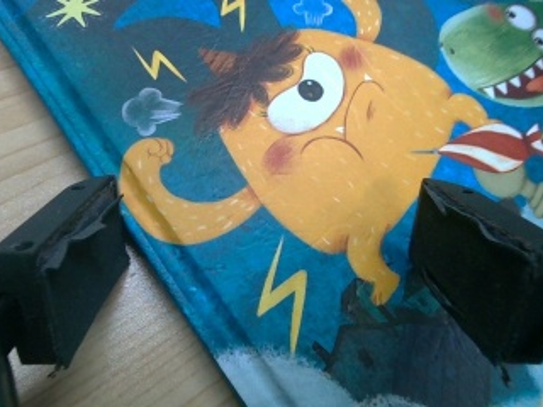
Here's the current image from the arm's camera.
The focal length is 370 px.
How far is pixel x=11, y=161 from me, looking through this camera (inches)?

3.9 inches.

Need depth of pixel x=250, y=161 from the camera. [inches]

4.1 inches.

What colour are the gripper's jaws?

The gripper's jaws are black.

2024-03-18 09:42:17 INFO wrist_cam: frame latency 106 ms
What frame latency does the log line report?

106 ms

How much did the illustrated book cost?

The photo can't show what the book cost.

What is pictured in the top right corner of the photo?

It is a drawing of a green creature's head with an open mouth and sharp teeth.

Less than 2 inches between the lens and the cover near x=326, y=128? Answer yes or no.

No.

